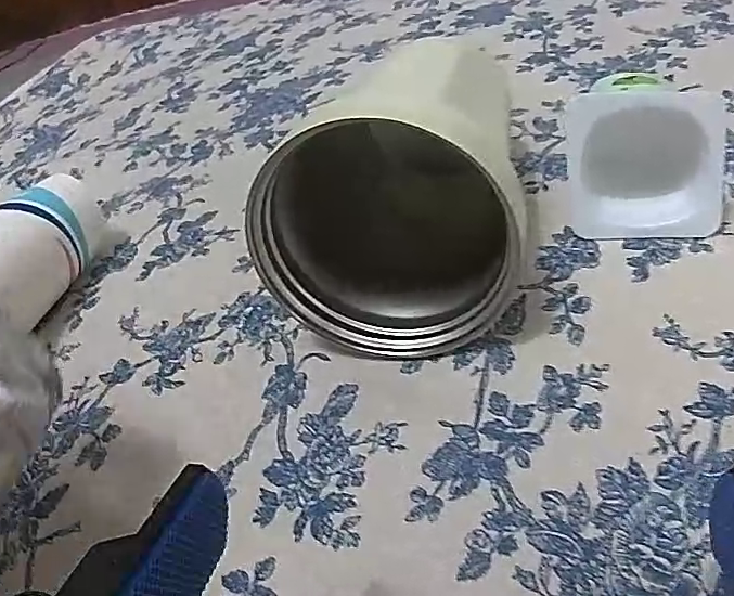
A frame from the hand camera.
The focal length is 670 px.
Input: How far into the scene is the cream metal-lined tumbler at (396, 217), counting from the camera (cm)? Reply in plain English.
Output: 24.3 cm.
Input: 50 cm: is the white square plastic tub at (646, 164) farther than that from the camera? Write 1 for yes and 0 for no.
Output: 0
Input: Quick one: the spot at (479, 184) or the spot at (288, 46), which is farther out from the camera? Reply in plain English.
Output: Looks like the spot at (288, 46).
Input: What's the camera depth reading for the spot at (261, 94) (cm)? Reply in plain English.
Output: It's about 46.4 cm away.
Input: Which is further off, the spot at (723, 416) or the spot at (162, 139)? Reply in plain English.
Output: It would be the spot at (162, 139).
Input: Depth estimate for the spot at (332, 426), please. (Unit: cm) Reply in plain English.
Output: It's about 21.9 cm away.
